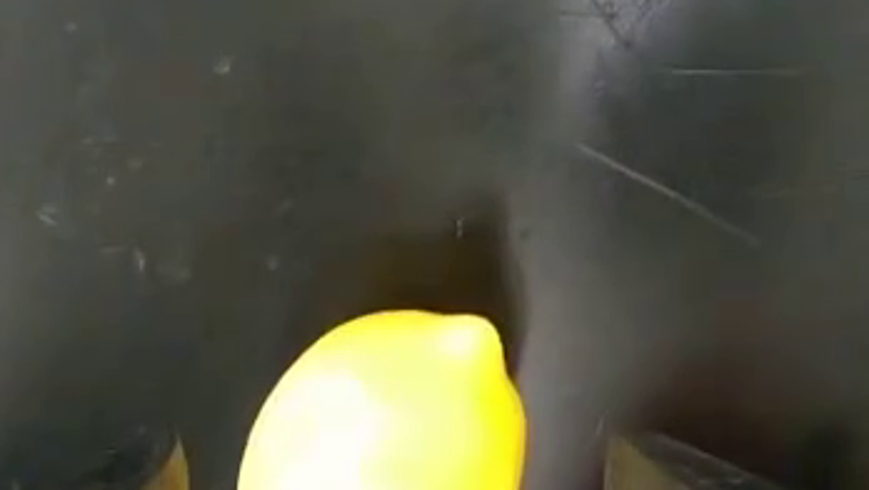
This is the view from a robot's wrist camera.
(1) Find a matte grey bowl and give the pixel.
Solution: I don't see the matte grey bowl anywhere in the frame.
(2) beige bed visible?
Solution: no
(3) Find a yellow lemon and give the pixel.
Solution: (380,468)
